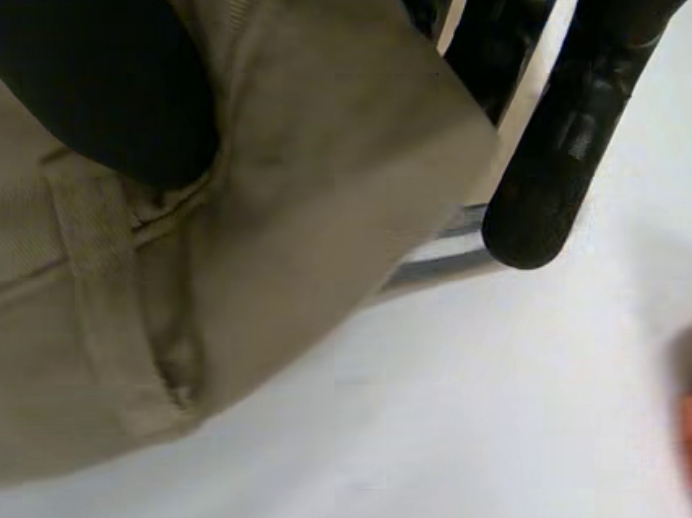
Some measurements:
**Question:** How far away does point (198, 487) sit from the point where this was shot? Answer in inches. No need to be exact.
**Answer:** ~7 in

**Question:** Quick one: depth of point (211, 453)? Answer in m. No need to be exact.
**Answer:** ~0.18 m

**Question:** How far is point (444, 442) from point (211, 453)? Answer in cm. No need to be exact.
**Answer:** ~9 cm

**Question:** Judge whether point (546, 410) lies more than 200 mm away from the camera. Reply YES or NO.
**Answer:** YES

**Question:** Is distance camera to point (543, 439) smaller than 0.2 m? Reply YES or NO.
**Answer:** NO

